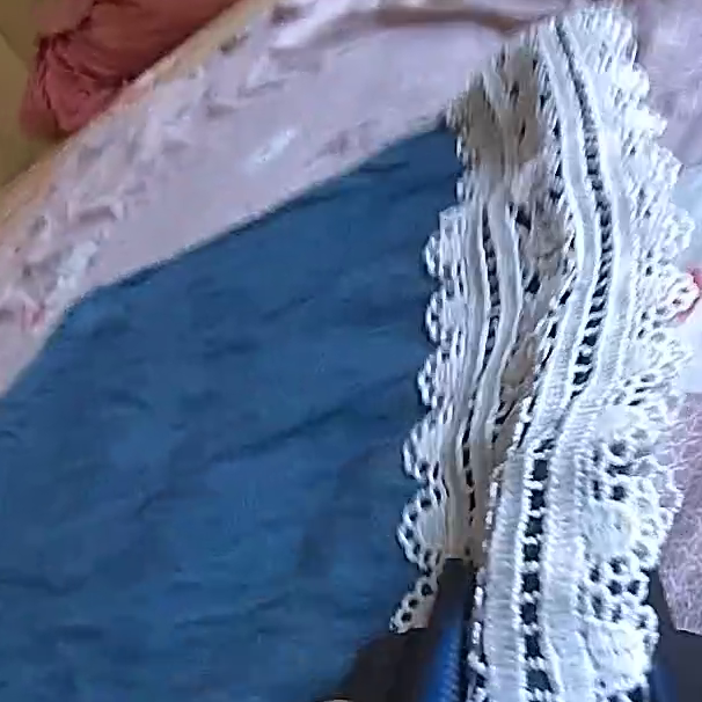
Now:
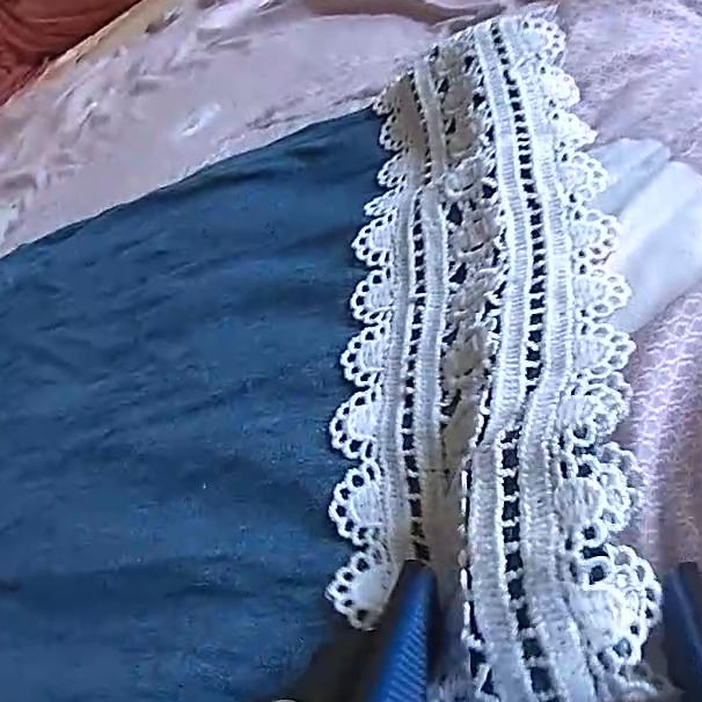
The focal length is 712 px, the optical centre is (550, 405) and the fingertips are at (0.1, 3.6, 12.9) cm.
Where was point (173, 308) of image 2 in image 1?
[249, 344]
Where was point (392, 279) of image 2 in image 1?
[465, 294]
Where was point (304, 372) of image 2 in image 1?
[380, 398]
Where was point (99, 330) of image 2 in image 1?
[175, 368]
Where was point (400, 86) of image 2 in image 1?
[471, 93]
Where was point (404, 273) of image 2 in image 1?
[478, 287]
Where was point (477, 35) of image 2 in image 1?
[542, 31]
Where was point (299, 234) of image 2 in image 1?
[373, 255]
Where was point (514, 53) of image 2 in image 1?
[580, 45]
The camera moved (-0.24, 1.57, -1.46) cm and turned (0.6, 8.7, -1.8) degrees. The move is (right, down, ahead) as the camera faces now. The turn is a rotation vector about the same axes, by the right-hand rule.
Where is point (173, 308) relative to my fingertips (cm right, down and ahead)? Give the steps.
In image 1: (249, 344)
Lens distortion: too large to triangulate
Depth ≈ 20.7 cm
Right of the camera ≈ -12.3 cm
Down from the camera ≈ -3.1 cm
From the fingertips = (right, down, depth) − fingertips = (-12.3, -3.1, 20.7) − (0.1, 3.6, 12.9) = (-12.4, -6.7, 7.8) cm
Would closing now pinch that exact spot? no
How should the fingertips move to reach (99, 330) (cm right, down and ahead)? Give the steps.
In image 1: (175, 368)
Lens distortion: too large to triangulate
Depth ≈ 21.7 cm
Right of the camera ≈ -16.2 cm
Down from the camera ≈ -2.7 cm
From the fingertips = (right, down, depth) − fingertips = (-16.2, -2.7, 21.7) − (0.1, 3.6, 12.9) = (-16.3, -6.3, 8.8) cm
Would closing now pinch that exact spot? no
